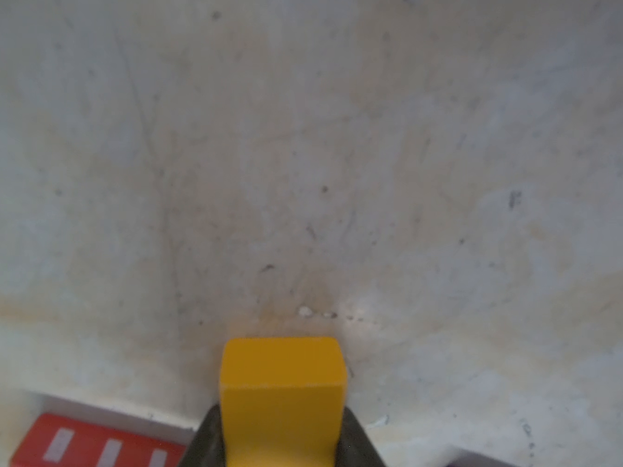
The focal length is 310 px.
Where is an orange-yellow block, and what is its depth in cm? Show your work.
Location: (282, 378)
Edges: (222, 419), (341, 419)
Span in the image = 341 - 222 = 119 px
Actual span ~ 2.7 cm
Distance from the camera = focal length * actual span / span in the image = 310 * 2.7 / 119 = 7.0 cm
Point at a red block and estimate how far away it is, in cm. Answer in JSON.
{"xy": [75, 461], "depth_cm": 8.6}
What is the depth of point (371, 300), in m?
0.07
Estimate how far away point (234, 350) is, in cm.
7.4
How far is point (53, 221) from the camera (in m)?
0.07
